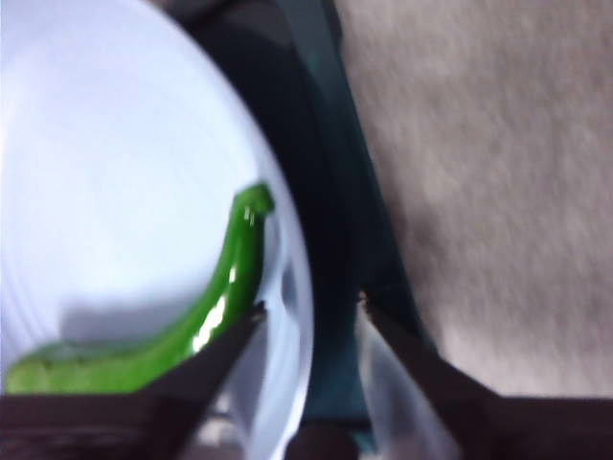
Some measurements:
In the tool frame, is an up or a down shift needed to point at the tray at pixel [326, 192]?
up

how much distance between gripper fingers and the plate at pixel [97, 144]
11.6cm

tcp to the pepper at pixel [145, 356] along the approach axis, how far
1.7cm

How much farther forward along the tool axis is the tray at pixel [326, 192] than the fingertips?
2.7cm

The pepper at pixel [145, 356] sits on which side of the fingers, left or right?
left

